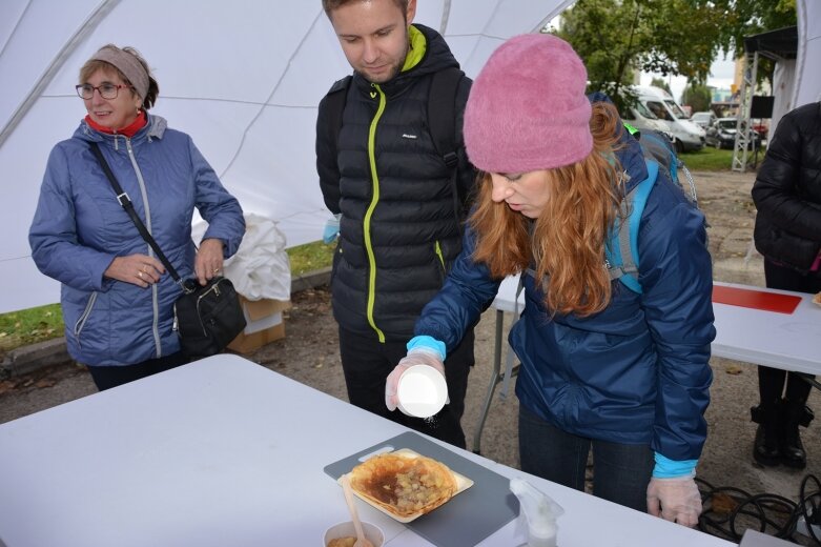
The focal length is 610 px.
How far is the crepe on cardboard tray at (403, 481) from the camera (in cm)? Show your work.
Endpoints: (349, 485), (458, 485)
Physical span ~ 21.9 cm
Span in pixels = 458 - 349 = 109 px
Distance from the camera = focal length * physical span / span in pixels = 610 * 21.9 / 109 = 122.6 cm
